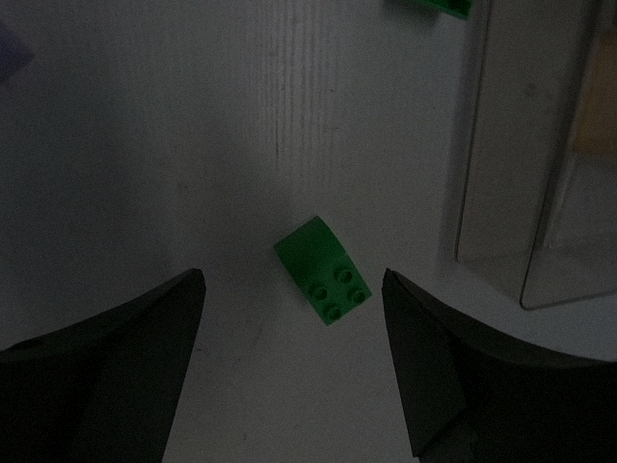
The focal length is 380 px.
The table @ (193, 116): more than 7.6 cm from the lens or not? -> Yes
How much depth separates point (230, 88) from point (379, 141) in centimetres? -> Approximately 3.1 cm
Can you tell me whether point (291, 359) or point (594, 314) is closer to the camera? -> Point (291, 359)
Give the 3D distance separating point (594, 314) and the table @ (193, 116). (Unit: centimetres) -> Approximately 36.1 cm
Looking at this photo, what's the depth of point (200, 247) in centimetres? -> Approximately 20.6 cm
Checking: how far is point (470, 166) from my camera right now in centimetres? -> Approximately 23.5 cm
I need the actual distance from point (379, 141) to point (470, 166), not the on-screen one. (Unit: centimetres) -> Approximately 6.6 cm
